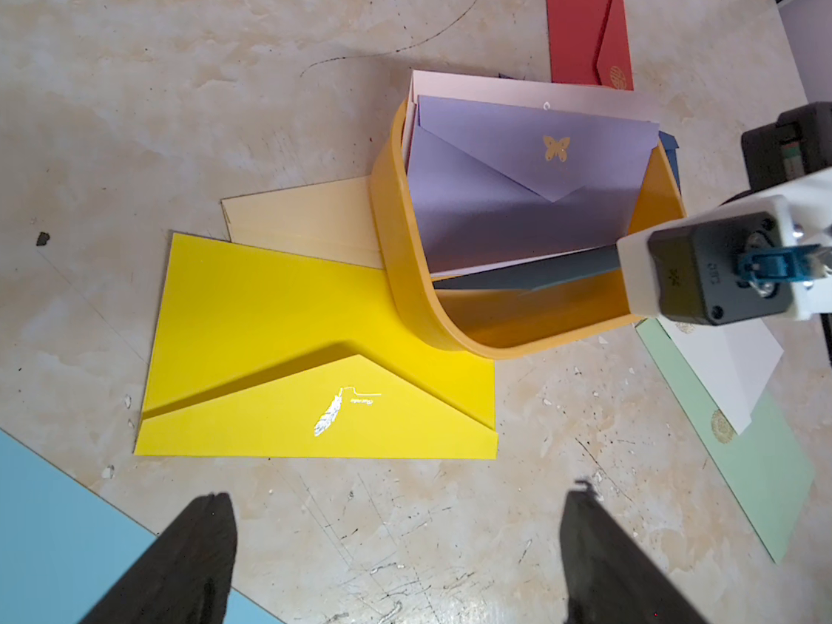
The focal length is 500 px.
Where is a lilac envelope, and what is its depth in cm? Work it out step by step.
Pixel: (511, 203)
Edges: (520, 261), (538, 109)
Size in pixels = √((538 - 520)² + (261 - 109)²) = 153 px
Actual size ≈ 9.9 cm
Distance from the camera = focal length · actual size / size in pixels = 500 · 9.9 / 153 = 32.4 cm
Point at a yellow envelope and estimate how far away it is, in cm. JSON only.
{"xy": [289, 367], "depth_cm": 29.1}
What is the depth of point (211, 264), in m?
0.286
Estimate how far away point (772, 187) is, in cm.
21.1
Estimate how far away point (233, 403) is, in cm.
26.7
